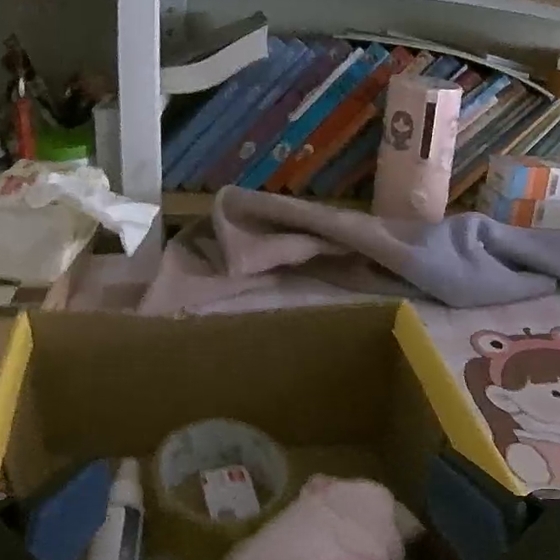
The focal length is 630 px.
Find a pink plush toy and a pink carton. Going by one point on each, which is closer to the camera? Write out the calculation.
Pink plush toy: at (312, 552), depth ~ 25.2 cm
Pink carton: at (418, 149), depth ~ 66.2 cm
Depths: 25.2 < 66.2
Closer to the camera: pink plush toy
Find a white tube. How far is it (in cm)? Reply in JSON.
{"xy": [117, 540], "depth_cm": 32.4}
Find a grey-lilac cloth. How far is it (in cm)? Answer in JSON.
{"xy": [397, 243], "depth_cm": 61.7}
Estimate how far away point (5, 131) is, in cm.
79.7
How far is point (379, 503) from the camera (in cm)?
28.5
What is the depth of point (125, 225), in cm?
51.4
